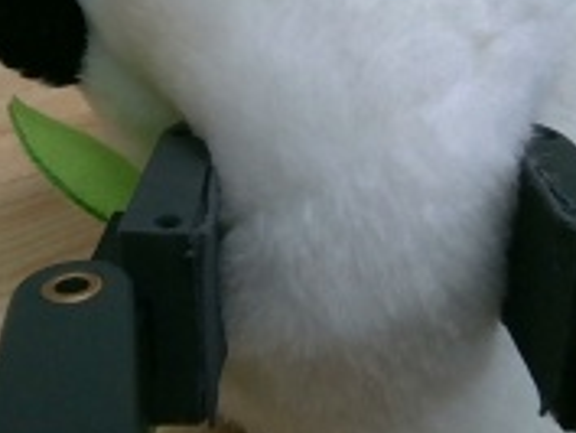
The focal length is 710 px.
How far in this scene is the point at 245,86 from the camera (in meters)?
0.085

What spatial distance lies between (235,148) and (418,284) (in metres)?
0.028

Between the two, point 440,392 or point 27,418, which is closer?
point 27,418

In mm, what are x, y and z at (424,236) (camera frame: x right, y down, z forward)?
(16, 2, 85)

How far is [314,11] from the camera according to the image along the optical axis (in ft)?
0.268

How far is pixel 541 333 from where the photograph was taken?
7.9 cm

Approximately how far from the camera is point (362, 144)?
0.275ft

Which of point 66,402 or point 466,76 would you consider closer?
point 66,402

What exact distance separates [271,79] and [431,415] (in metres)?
0.048

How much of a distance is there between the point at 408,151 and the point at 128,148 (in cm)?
5.3

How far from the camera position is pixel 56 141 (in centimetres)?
12.5

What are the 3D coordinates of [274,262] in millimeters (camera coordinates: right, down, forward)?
(-2, 5, 88)

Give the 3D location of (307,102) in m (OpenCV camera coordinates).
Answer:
(0.002, -0.014, 0.084)

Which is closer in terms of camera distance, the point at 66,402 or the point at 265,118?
the point at 66,402

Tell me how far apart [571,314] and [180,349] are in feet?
0.134

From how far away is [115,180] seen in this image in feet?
0.401

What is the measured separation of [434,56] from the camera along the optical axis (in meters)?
0.083

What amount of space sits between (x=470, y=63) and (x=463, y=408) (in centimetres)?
4.4

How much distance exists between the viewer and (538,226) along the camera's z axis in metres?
0.081

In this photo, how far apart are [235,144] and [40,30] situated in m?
0.039

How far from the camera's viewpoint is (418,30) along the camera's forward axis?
3.24 inches
